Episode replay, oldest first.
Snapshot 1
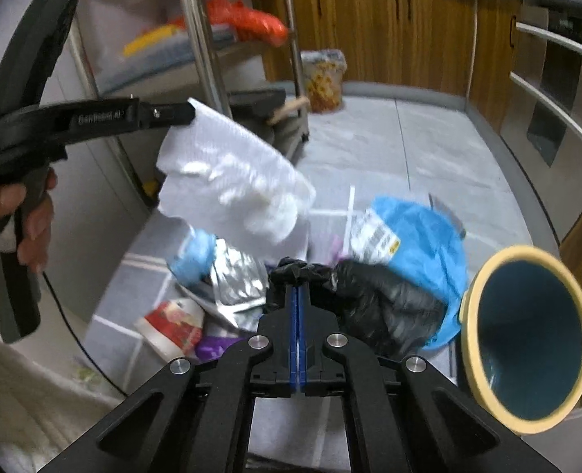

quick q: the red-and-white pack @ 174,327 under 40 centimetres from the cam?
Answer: Yes.
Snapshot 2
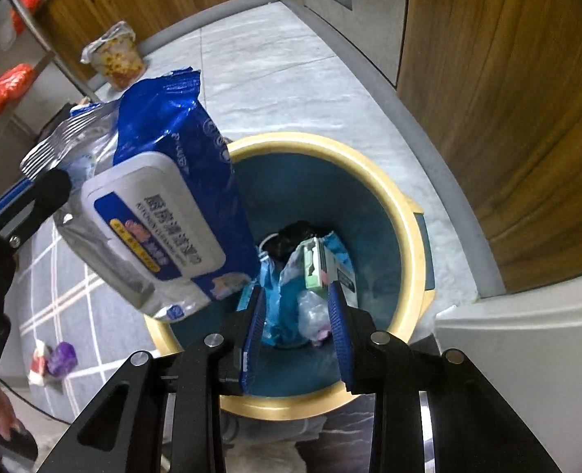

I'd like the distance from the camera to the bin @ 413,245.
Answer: ~18.0 centimetres.
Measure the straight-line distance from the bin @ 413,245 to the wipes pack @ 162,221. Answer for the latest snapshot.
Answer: ~17.4 centimetres.
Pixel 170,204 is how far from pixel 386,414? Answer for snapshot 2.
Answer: ~12.3 centimetres.
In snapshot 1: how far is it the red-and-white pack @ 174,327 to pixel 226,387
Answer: ~22.9 centimetres.
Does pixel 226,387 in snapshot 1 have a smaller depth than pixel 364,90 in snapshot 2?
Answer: Yes.
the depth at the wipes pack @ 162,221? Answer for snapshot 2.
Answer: ~12.0 centimetres.
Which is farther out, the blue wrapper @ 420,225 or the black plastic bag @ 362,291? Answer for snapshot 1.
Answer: The blue wrapper.
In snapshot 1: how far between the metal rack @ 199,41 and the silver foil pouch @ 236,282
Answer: ~35.0 centimetres.
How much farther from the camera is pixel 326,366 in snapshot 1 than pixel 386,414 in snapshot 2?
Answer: 2.8 centimetres.
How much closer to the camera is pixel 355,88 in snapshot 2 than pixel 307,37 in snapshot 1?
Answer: 47.8 centimetres.
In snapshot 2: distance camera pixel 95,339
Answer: ~24.2 centimetres.
